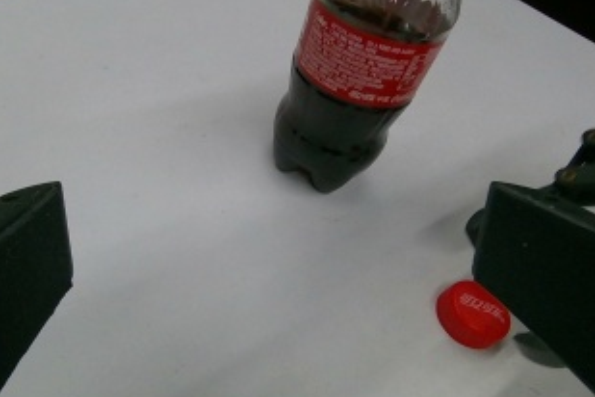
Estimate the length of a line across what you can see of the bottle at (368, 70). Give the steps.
Physical size: about 5.9 cm
Opposite edges: (294, 48), (418, 86)
Apparent size = sqrt((418 - 294)^2 + (86 - 48)^2) = 130 px
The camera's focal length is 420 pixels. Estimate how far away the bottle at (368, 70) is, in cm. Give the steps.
Depth = focal length * physical size / apparent size = 420 * 5.9 / 130 = 19.1 cm
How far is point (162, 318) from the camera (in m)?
0.178
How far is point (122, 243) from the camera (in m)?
0.196
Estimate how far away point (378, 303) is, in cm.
20.1
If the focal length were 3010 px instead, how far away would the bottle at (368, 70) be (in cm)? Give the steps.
Depth = focal length * physical size / apparent size = 3010 * 5.9 / 130 = 136.6 cm
